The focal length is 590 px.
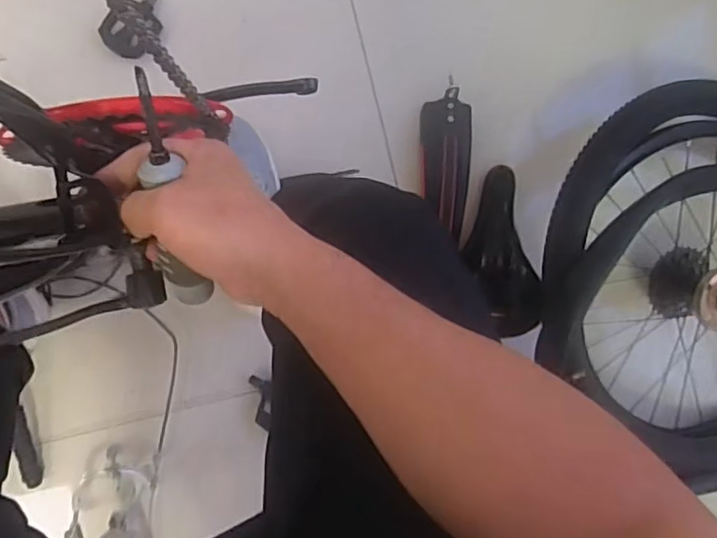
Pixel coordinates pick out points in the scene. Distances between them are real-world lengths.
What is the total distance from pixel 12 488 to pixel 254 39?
74.3cm

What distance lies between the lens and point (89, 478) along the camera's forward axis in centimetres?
85.8

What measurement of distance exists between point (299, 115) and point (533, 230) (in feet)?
1.24

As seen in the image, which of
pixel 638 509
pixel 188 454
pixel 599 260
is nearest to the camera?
pixel 638 509

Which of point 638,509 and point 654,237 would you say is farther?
point 654,237

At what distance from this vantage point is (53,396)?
893mm

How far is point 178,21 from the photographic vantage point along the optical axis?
86.0cm

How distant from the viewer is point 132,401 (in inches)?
35.21

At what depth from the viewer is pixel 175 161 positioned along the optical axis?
0.34 metres

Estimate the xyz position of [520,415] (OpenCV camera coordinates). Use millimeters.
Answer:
(77, 68, 297)

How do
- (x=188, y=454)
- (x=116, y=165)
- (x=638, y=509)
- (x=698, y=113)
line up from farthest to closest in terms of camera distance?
(x=188, y=454), (x=698, y=113), (x=116, y=165), (x=638, y=509)

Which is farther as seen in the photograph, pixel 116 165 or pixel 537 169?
pixel 537 169

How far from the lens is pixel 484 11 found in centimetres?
87.2

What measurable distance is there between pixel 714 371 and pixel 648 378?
0.08 m

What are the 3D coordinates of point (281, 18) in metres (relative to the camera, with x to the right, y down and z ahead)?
(-0.120, -0.387, 0.862)

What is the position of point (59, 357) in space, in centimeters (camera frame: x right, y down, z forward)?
(-45.8, 13.2, 89.6)

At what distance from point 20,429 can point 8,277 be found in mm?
690

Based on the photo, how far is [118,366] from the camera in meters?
0.90

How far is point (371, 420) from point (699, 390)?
708mm

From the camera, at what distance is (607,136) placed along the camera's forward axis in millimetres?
733

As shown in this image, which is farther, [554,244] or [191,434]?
[191,434]

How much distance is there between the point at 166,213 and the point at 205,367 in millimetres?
628

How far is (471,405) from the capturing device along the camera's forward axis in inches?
11.63
